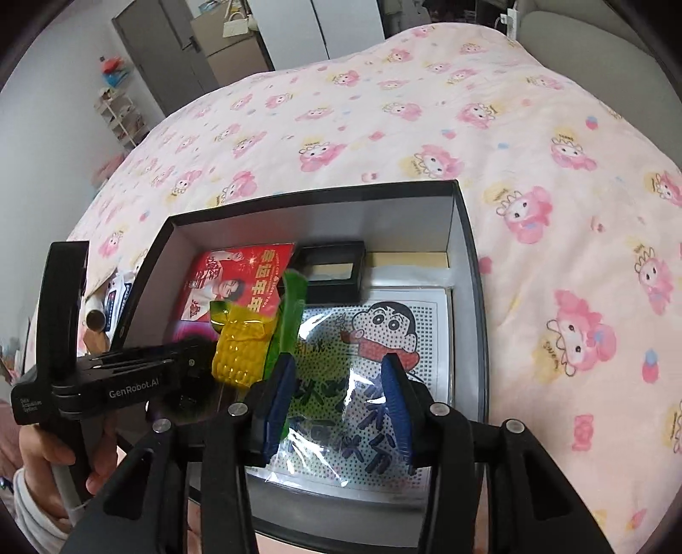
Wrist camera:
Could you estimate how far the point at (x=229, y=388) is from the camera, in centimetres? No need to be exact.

I'd estimate 20 cm.

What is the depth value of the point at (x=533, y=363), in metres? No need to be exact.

I'd say 0.17 m.

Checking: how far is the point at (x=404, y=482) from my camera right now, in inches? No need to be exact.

Close to 6 in.

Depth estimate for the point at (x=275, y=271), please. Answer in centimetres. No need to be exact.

The camera is 25 cm from the point at (x=275, y=271).

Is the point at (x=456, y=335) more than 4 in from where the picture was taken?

yes

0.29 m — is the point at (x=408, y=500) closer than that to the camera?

yes

